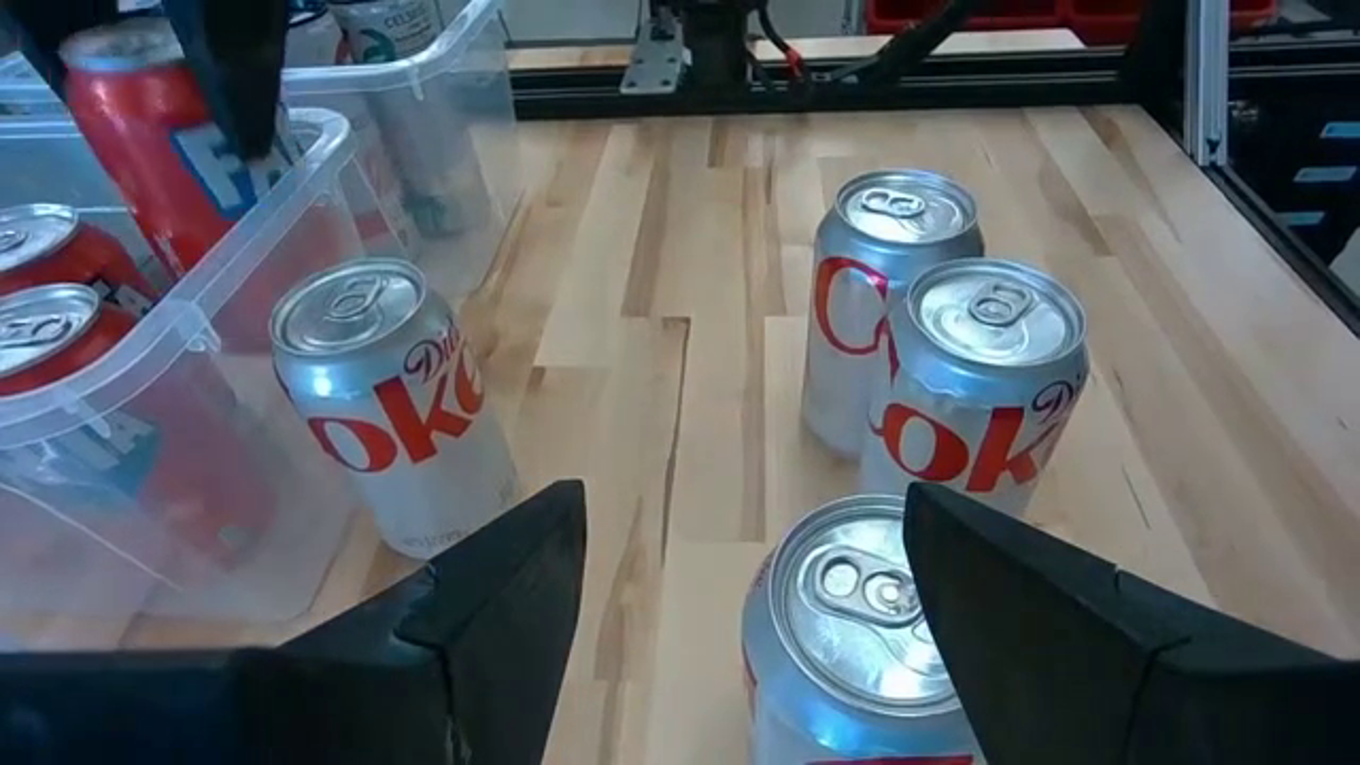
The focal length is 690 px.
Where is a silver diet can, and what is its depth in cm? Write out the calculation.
Location: (379, 379)
Edge pixels: (321, 446), (472, 355)
Size in the image = √((472 - 321)² + (446 - 355)²) = 176 px
True size ≈ 6.2 cm
Distance from the camera = focal length · true size / size in the image = 690 · 6.2 / 176 = 24.3 cm
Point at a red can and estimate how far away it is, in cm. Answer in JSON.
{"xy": [58, 251], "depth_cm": 28.0}
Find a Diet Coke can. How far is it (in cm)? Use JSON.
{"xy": [853, 698], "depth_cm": 13.7}
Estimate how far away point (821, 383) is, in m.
0.316
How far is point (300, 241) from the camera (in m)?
0.257
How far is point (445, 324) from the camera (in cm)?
24.8
